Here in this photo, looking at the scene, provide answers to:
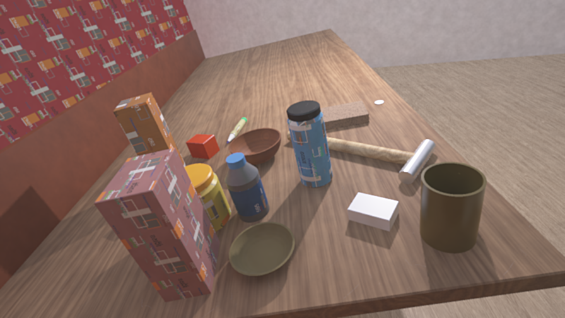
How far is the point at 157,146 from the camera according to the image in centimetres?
62.5

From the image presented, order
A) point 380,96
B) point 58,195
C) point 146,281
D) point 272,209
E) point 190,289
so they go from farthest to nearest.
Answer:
point 380,96 → point 58,195 → point 272,209 → point 146,281 → point 190,289

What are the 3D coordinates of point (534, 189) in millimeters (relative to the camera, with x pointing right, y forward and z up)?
(1166, 1367, -142)

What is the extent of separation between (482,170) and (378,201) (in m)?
1.42

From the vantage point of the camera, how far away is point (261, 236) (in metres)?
0.47

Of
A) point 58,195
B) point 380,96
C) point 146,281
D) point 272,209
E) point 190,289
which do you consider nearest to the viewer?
point 190,289

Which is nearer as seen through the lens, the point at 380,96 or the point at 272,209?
the point at 272,209

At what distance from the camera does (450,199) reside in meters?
0.34

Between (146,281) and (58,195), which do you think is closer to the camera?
(146,281)

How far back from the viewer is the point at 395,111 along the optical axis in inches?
29.10

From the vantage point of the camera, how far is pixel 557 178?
4.561 ft

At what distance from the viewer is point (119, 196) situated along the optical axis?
31.8 cm

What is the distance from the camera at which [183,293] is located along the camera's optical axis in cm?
40.5

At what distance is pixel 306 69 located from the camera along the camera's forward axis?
1.23 metres

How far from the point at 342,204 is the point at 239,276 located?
0.20 meters

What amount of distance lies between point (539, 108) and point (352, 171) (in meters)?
2.06

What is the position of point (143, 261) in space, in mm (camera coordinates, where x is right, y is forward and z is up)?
(-174, 369, -128)

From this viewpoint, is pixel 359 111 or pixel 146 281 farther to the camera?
pixel 359 111

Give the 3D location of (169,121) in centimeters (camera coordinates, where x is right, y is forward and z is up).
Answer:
(-40.5, 105.6, 13.4)

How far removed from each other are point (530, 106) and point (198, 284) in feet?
7.86

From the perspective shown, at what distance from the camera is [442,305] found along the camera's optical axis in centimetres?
102.9

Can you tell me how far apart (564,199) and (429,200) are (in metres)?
1.41

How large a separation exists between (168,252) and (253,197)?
164 millimetres
